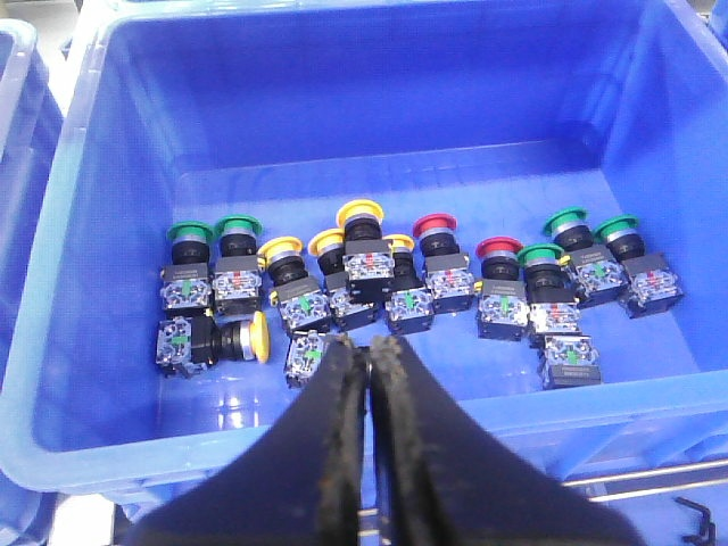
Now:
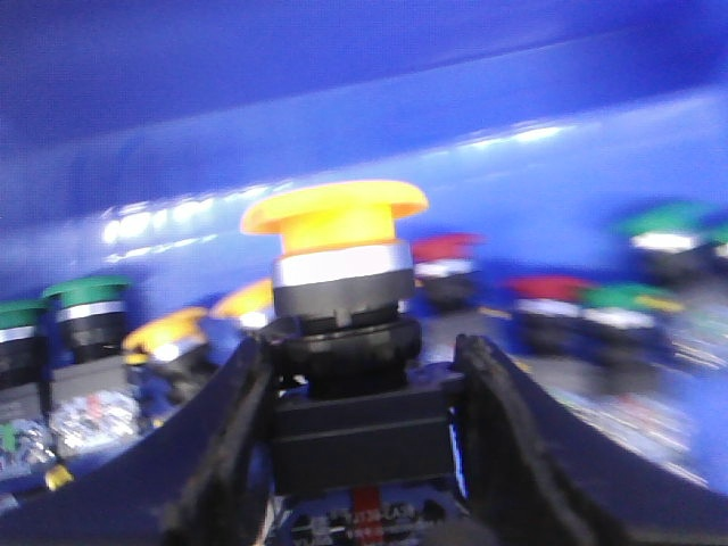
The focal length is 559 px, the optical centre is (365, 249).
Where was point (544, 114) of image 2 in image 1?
[505, 174]
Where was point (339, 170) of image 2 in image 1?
[383, 192]
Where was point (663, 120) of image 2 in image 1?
[575, 182]
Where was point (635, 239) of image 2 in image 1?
[554, 227]
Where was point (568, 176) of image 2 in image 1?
[518, 205]
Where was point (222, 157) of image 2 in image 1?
[316, 180]
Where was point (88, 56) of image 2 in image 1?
[268, 105]
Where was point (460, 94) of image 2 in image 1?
[456, 161]
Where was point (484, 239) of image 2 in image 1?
[467, 232]
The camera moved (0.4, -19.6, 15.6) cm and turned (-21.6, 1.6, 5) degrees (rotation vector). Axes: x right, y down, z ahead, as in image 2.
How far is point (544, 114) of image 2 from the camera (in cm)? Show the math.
Match in image 1: (505, 174)
Lens distortion: small
With the camera's turn undone = (505, 174) rotated by (21.6, -1.6, -5) degrees = (489, -76)
Disparity in y = -76 − 114 = -190 px
Pixels from centre = -76 − 249 = -325 px
Depth = (focal length × move down − pixels from centre × move ahead) / disparity = (559 × (-19.6) − (-325) × 15.6) / (-190) = (-10956.4 − (-5070)) / (-190) = -5886.4 / (-190) = 31.0 cm
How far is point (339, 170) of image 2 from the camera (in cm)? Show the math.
Match in image 1: (383, 192)
Lens distortion: small
With the camera's turn undone = (383, 192) rotated by (21.6, -1.6, -5) degrees = (353, -42)
Disparity in y = -42 − 170 = -212 px
Pixels from centre = -42 − 249 = -291 px
Depth = (focal length × move down − pixels from centre × move ahead) / disparity = (559 × (-19.6) − (-291) × 15.6) / (-212) = (-10956.4 − (-4539.6)) / (-212) = -6416.8 / (-212) = 30.3 cm
